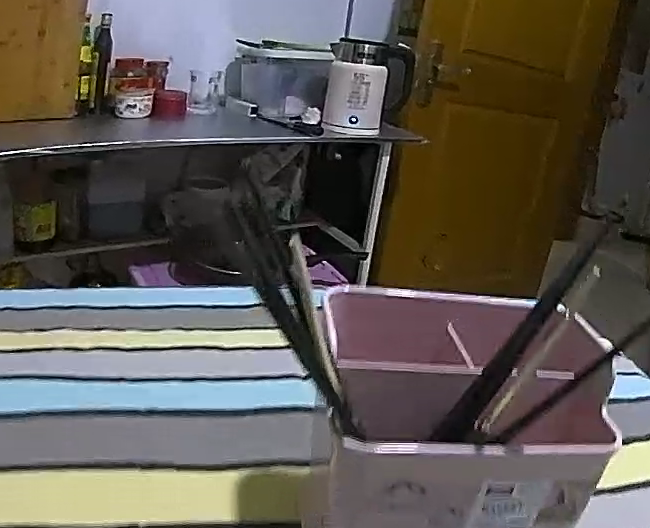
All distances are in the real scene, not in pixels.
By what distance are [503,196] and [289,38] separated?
86.9 cm

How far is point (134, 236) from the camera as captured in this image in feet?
5.26

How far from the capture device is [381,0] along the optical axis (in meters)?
1.87

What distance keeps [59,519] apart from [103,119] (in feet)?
4.25

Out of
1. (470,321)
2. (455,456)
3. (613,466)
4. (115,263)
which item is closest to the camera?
(455,456)

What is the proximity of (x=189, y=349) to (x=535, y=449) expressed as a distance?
329 mm

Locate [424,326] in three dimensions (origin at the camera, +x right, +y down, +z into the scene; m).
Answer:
(0.055, 0.034, 0.335)

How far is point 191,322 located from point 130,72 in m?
1.19

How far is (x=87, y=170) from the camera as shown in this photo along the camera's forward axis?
1.51 m

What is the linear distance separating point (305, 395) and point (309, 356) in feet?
0.76

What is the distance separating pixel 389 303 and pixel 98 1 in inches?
58.95

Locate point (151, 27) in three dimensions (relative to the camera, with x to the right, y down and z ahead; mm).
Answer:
(-484, -661, 1560)

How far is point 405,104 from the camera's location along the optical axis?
1548 mm

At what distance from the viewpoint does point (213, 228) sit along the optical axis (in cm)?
166.7

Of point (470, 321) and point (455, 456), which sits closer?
point (455, 456)

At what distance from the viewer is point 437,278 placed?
1.99 m

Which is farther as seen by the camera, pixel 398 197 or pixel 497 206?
pixel 497 206

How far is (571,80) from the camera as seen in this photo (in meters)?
1.94

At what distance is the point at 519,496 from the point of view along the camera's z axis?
271 millimetres

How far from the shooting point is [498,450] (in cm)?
25.7

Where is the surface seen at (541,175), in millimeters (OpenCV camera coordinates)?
(743, -332, 2063)

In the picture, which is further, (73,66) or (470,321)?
(73,66)

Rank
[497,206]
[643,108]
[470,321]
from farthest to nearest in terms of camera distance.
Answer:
1. [643,108]
2. [497,206]
3. [470,321]
